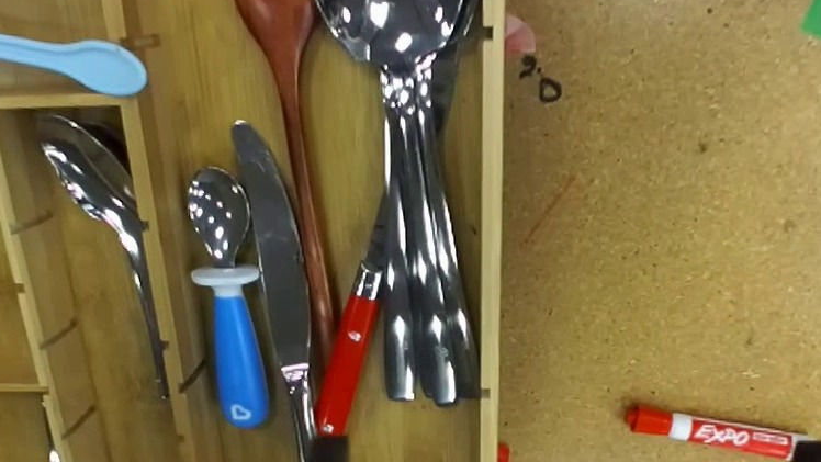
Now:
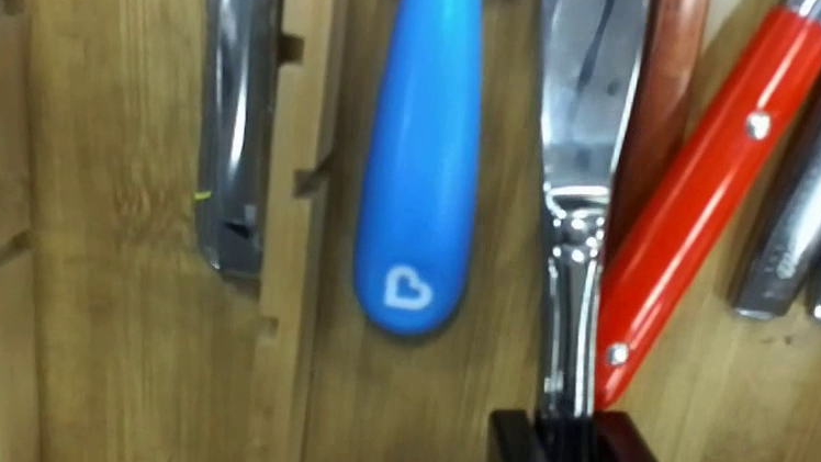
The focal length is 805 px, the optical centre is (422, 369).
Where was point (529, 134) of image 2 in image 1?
[282, 341]
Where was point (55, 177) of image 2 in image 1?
[101, 380]
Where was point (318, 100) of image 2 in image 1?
[179, 360]
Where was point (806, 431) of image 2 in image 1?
[447, 446]
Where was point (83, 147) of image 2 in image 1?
[110, 368]
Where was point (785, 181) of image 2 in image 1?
[387, 348]
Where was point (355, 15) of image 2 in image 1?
[200, 310]
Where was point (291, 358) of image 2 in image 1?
[192, 449]
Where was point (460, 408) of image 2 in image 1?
[289, 453]
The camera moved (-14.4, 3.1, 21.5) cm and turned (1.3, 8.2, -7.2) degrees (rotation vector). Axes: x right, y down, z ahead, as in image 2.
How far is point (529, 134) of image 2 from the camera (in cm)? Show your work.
Same point in image 1: (282, 341)
Lens distortion: small
Without the rotation = (282, 341) rotated by (-1.3, -8.2, 7.2) degrees = (164, 333)
Shift in x = 164 - 529 = -365 px
Pixels from centre = 164 - 422 = -258 px
Depth = (focal length × move right - pixels from centre × move ahead) / shift = (805 × (-14.4) - (-258) × 21.5) / (-365) = (-11592 - (-5547)) / (-365) = -6045 / (-365) = 16.6 cm
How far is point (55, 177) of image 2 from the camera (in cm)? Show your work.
Same point in image 1: (101, 380)
Lens distortion: small
Without the rotation = (101, 380) rotated by (-1.3, -8.2, 7.2) degrees = (-41, 349)
Shift in y = 349 - 177 = 172 px
Pixels from centre = 349 - 369 = -20 px
Depth = (focal length × move down - pixels from centre × move ahead) / shift = (805 × 3.1 - (-20) × 21.5) / 172 = (2495.5 - (-430)) / 172 = 2925.5 / 172 = 17.0 cm
